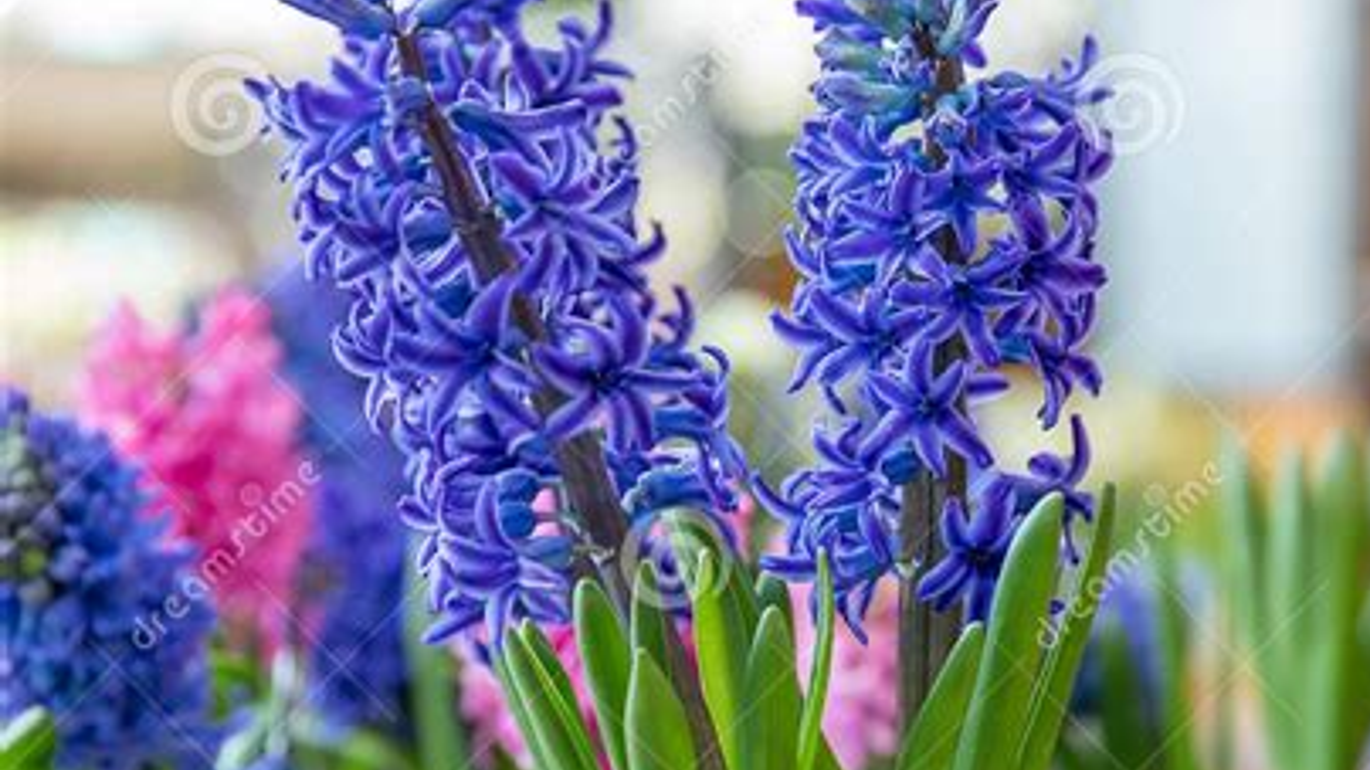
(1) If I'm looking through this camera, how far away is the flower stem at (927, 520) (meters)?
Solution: 1.23 m
